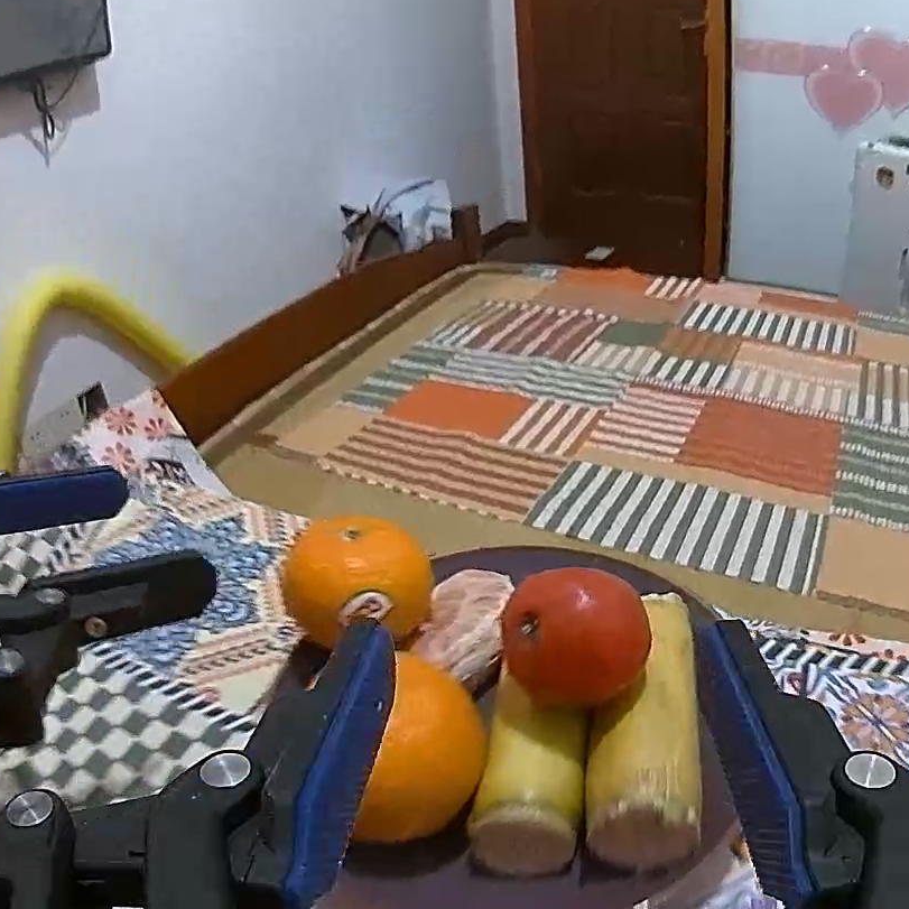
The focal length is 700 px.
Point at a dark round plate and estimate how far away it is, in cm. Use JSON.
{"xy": [517, 908], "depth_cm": 18.9}
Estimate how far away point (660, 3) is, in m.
2.15
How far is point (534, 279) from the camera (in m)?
1.32
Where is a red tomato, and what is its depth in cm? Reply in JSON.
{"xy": [576, 637], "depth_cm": 21.0}
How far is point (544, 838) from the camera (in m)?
0.20
